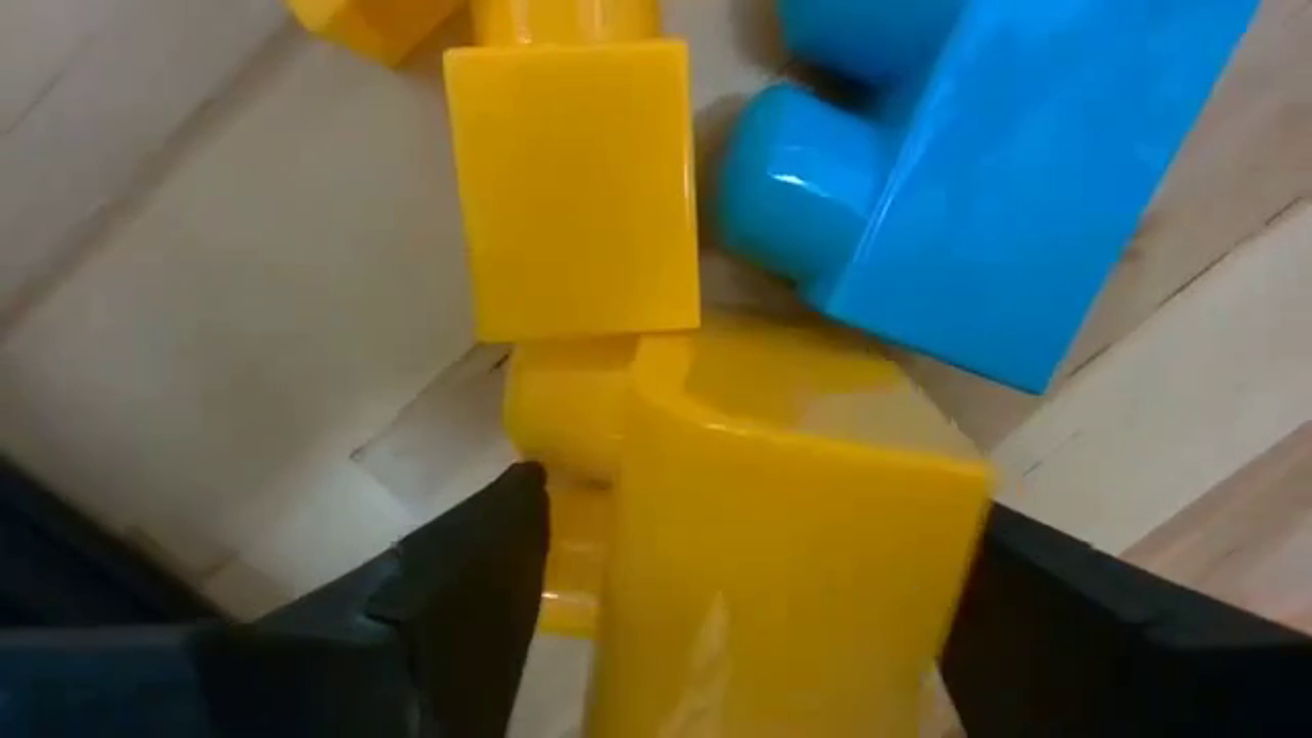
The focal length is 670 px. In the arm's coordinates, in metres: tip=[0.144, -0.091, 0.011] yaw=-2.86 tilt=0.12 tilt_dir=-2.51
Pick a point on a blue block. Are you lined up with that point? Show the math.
Blue block: at (946, 203)
Going straight down, the gripper lands at: (723, 491)
Error right in the image ≈ 0.030 m
Error up in the image ≈ 0.046 m
Image right, in the arm's axes = (cos(yaw), sin(yaw)) = (cos(-2.86), sin(-2.86)) = (-0.961, -0.278)
Image up, in the arm's axes = (-sin(yaw), cos(yaw)) = (0.278, -0.961)
Move = error right * image right + error up * image up = 0.030 * (-0.961, -0.278) + 0.046 * (0.278, -0.961) = (-0.016, -0.053) m
New position = tip + move = (0.144, -0.091) + (-0.016, -0.053) = (0.128, -0.144) m
Distance to move = sqrt((-0.016)^2 + (-0.053)^2) = 0.055 m
Lined up (within 0.02 m)? 0.055 >= 0.02, so no
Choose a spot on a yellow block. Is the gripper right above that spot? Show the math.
Yellow block: at (570, 119)
Going straight down, the gripper lands at: (723, 491)
Error right in the image ≈ -0.021 m
Error up in the image ≈ 0.056 m
Image right, in the arm's axes = (cos(yaw), sin(yaw)) = (cos(-2.86), sin(-2.86)) = (-0.961, -0.278)
Image up, in the arm's axes = (-sin(yaw), cos(yaw)) = (0.278, -0.961)
Move = error right * image right + error up * image up = -0.021 * (-0.961, -0.278) + 0.056 * (0.278, -0.961) = (0.036, -0.048) m
New position = tip + move = (0.144, -0.091) + (0.036, -0.048) = (0.180, -0.139) m
Distance to move = sqrt(0.036^2 + (-0.048)^2) = 0.060 m
Lined up (within 0.02 m)? 0.060 >= 0.02, so no
